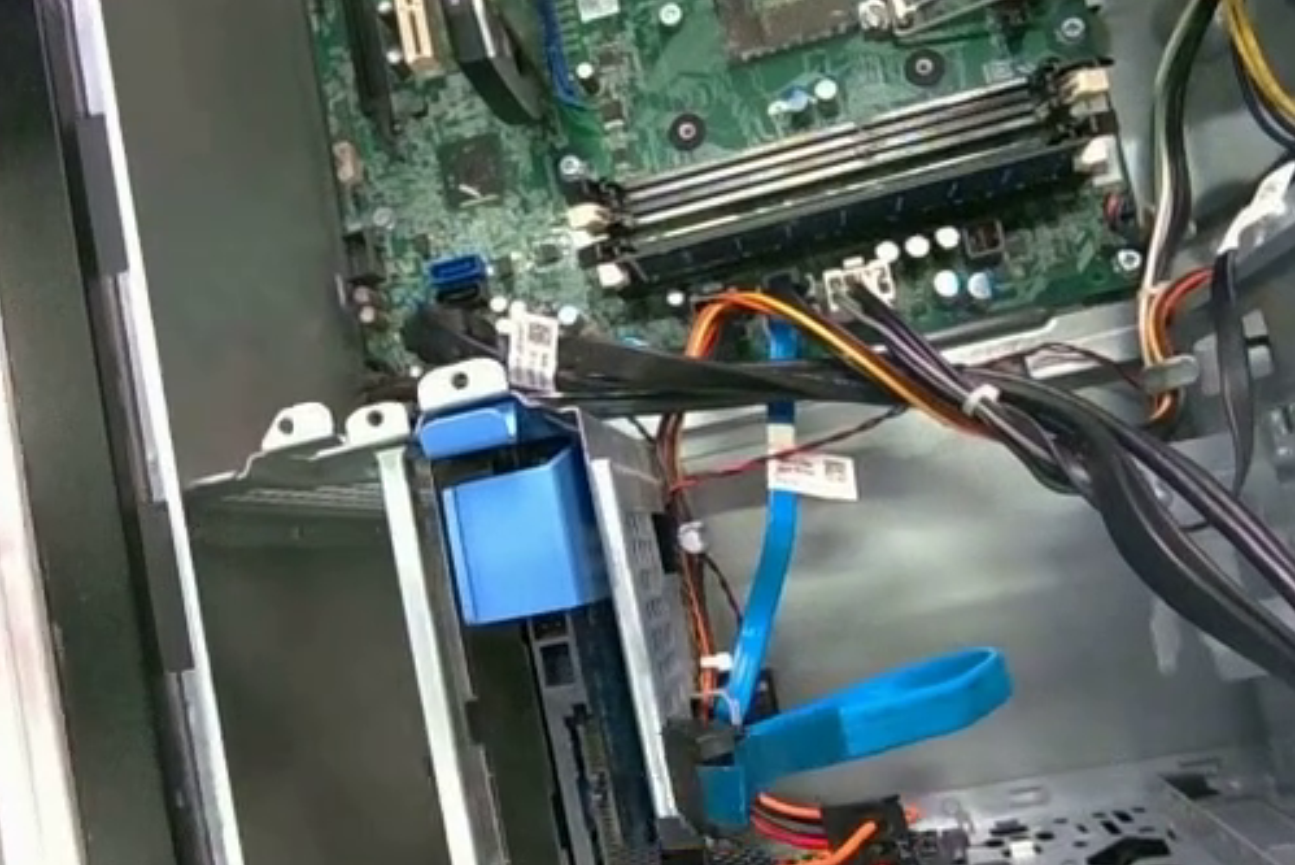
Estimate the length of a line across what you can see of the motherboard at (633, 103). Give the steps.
Real span ≈ 24.8 cm
Edges: (328, 120), (1105, 79)
Span in the image = √((1105 − 328)² + (120 − 79)²) = 778 px
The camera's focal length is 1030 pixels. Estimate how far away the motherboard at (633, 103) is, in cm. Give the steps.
Distance = focal length × real span ÷ span in the image = 1030 × 24.8 ÷ 778 = 32.8 cm
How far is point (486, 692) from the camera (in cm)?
19.5
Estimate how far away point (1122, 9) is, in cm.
31.6
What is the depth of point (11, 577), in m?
0.395
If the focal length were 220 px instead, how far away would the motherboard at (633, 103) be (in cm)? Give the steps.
Distance = focal length × real span ÷ span in the image = 220 × 24.8 ÷ 778 = 7.0 cm
